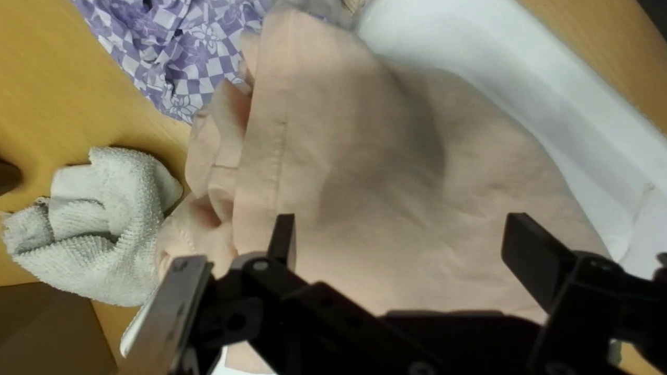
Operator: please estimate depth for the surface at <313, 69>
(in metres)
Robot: 0.190 metres
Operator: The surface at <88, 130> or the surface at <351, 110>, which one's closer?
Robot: the surface at <351, 110>
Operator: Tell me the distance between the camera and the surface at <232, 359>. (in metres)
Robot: 0.210 metres
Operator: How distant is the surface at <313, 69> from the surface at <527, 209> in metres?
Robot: 0.131 metres
